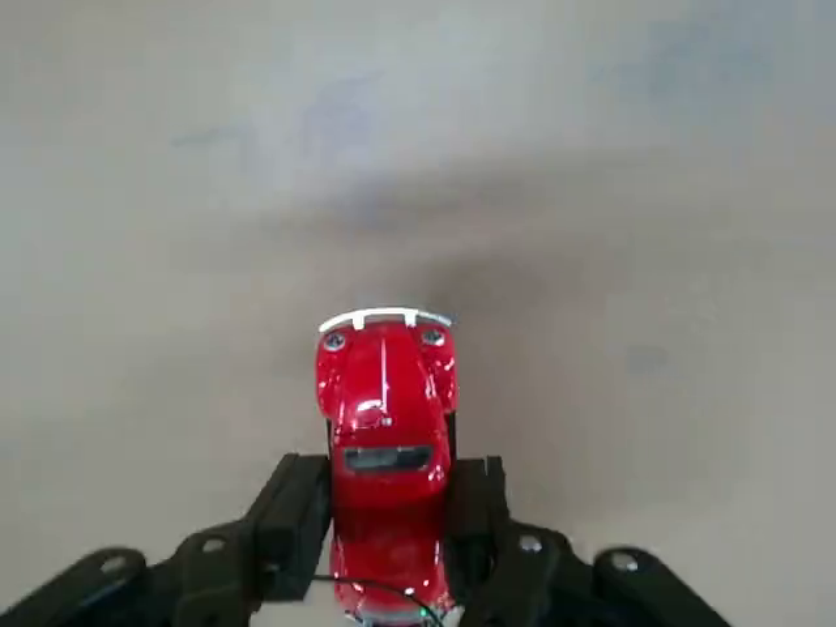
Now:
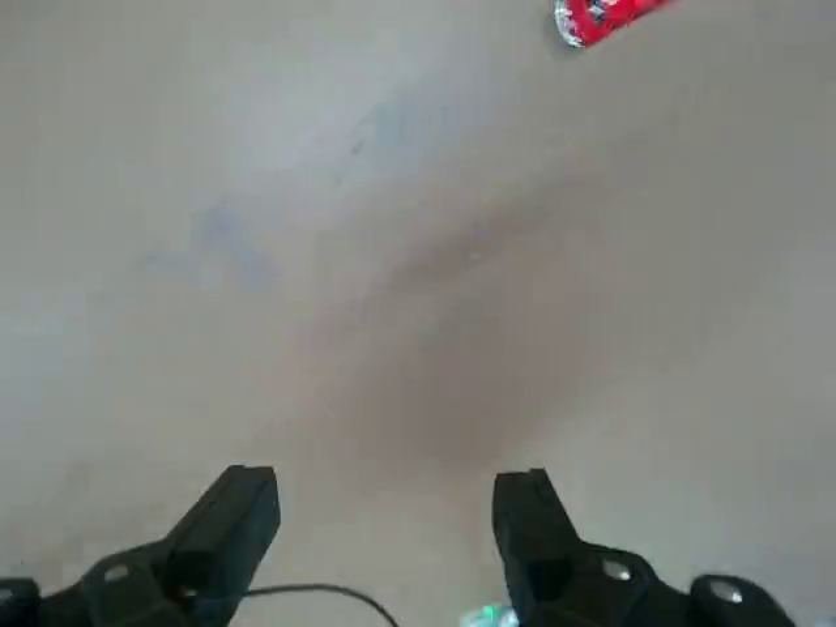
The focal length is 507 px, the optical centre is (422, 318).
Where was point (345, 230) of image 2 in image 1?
[523, 197]
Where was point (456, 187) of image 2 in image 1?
[709, 183]
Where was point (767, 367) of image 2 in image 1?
out of view
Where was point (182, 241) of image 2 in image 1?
[258, 133]
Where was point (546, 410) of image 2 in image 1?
[686, 531]
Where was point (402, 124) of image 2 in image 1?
[675, 59]
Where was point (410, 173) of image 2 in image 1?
[654, 139]
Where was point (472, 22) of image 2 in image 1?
out of view
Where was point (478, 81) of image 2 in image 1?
[815, 28]
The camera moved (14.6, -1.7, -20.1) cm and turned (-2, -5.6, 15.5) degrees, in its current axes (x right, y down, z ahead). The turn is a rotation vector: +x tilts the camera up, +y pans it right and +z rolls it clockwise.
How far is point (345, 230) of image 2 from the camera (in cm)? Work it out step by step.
Same point in image 1: (523, 197)
Lens distortion: small
Corrected for the turn = (523, 197) rotated by (2, 5.6, -15.5) degrees = (536, 145)
Disparity in x = 536 - 345 = 191 px
Pixels from centre = 536 - 422 = 114 px
Depth = (focal length * move right - pixels from centre * move ahead) / disparity = (507 * 14.6 - 114 * (-20.1)) / 191 = (7402.2 - (-2291.4)) / 191 = 9693.6 / 191 = 50.8 cm
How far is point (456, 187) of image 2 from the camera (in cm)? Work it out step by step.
Same point in image 1: (709, 183)
Lens distortion: small
Corrected for the turn = (709, 183) rotated by (2, 5.6, -15.5) degrees = (728, 71)
Disparity in x = 728 - 456 = 272 px
Pixels from centre = 728 - 422 = 306 px
Depth = (focal length * move right - pixels from centre * move ahead) / disparity = (507 * 14.6 - 306 * (-20.1)) / 272 = (7402.2 - (-6150.6)) / 272 = 13552.8 / 272 = 49.8 cm
